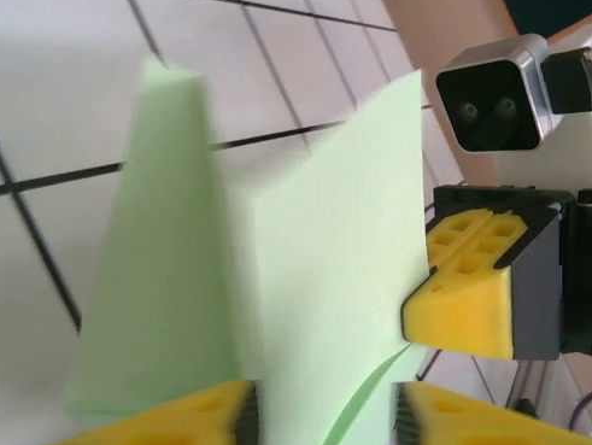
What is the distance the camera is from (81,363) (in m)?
0.169

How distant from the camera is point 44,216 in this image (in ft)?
0.611

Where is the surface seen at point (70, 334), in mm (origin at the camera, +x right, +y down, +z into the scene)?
(-83, 41, 178)

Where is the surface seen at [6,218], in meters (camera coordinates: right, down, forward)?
(-0.104, -0.001, 0.176)

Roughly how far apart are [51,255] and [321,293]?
11.8cm

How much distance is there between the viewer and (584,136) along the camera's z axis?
0.635 feet

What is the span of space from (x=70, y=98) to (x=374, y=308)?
0.160 metres

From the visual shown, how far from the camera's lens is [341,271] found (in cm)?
12.5

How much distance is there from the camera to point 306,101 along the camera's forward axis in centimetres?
35.9

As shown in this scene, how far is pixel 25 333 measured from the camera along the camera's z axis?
16.8 cm

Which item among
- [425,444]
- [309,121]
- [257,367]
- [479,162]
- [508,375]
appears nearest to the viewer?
[425,444]

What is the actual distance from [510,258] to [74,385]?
16.0 centimetres

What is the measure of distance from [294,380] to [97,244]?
120 millimetres

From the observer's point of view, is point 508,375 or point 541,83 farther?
point 508,375

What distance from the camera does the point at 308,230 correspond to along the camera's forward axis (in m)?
0.108

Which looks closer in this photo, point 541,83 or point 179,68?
point 541,83

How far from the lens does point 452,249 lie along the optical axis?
18.4 centimetres

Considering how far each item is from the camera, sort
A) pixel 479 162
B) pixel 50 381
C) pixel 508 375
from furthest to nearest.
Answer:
pixel 479 162, pixel 508 375, pixel 50 381

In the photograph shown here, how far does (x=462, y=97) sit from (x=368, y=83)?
10.48 inches

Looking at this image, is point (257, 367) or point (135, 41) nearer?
point (257, 367)

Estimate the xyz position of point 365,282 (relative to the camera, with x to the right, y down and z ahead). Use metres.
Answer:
(0.021, 0.018, 0.139)

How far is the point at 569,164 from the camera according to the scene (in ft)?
0.660
